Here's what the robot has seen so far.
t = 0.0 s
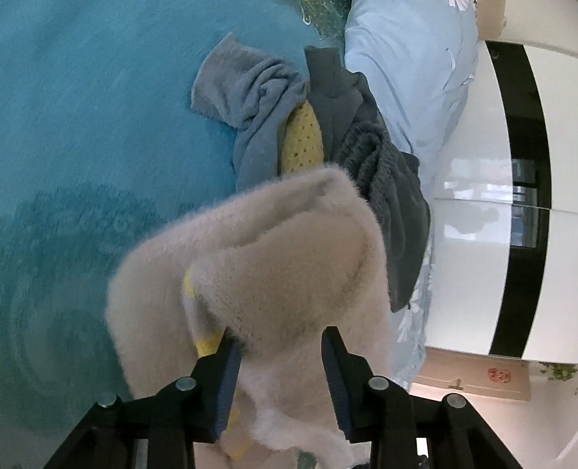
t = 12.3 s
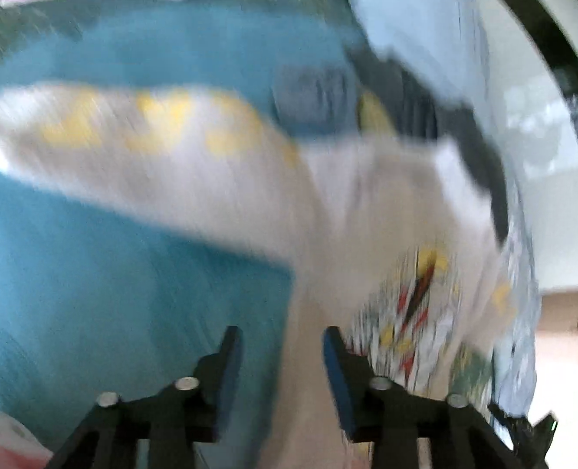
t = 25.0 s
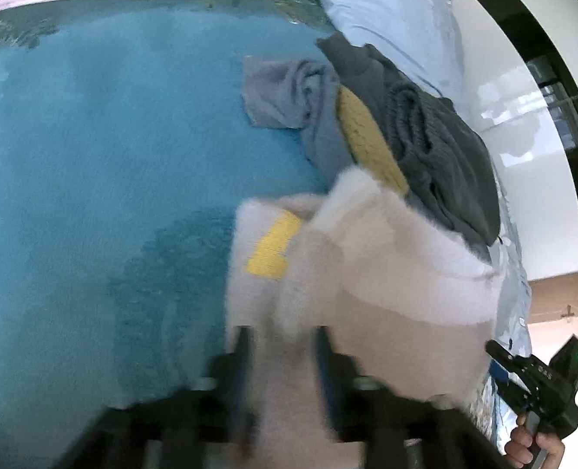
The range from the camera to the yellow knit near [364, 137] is 22.5 cm.
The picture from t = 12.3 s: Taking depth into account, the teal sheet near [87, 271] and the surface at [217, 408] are 13.4 cm apart.
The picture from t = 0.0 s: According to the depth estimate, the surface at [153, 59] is 13.2 cm from the camera.
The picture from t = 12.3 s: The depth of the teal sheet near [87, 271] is 13.6 cm.
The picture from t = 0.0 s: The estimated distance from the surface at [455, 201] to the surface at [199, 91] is 140.2 cm.
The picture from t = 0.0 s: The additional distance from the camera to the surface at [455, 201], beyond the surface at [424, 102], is 72.0 cm.
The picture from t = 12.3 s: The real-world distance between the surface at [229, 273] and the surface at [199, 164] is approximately 8.9 cm.
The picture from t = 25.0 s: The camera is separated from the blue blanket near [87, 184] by 13.6 cm.
